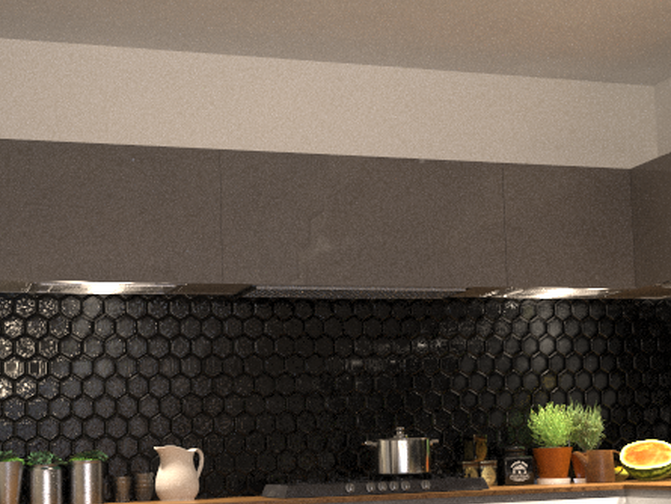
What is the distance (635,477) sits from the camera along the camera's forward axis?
18.3 ft

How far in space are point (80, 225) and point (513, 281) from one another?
1775mm

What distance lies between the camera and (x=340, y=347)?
5.62m

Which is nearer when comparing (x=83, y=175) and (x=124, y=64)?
(x=83, y=175)

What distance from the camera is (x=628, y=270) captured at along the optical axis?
571 cm

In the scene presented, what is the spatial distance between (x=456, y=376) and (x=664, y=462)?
954 mm

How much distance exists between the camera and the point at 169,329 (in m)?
5.41

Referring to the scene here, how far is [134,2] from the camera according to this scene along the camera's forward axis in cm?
501

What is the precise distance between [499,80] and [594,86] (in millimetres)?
483

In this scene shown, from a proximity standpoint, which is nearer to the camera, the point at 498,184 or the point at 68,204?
the point at 68,204

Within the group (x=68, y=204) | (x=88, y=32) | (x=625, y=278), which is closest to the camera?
(x=68, y=204)

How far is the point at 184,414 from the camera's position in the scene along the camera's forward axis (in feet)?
17.6

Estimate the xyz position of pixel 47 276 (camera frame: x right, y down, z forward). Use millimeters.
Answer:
(-1056, 94, 4954)

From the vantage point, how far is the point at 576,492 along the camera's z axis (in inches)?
206

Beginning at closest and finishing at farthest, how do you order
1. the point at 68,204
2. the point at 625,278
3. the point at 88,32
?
the point at 68,204
the point at 88,32
the point at 625,278

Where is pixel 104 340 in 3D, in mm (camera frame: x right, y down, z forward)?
(-912, 352, 5321)

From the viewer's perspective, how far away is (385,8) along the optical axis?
5.14 m

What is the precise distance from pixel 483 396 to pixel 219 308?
1.22 meters

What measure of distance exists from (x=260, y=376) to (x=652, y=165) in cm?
187

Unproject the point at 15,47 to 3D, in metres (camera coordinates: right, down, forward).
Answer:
(-1.26, -0.81, 5.41)

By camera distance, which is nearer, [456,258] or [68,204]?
[68,204]

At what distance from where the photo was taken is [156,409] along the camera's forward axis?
5341mm

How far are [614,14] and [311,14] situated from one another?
3.90 feet
